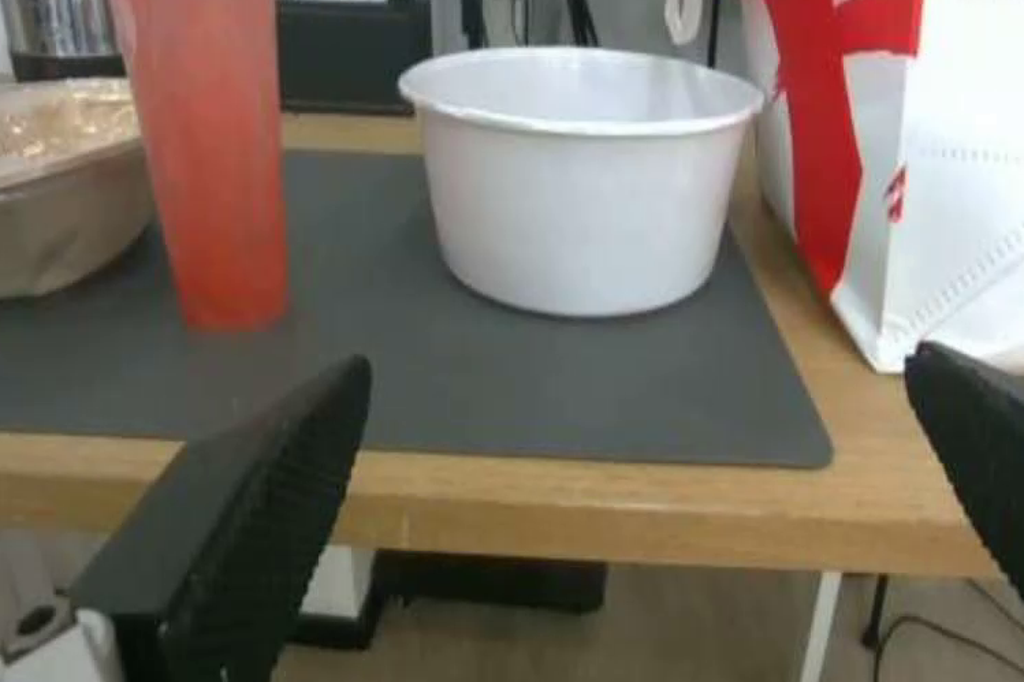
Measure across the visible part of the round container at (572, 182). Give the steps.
Physical size ≈ 18.0 cm
Endpoints: (429, 182), (730, 182)
Size in pixels = 730 - 429 = 301 px
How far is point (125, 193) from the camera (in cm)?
39.5
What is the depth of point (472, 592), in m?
1.40
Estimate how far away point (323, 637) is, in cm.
128.8
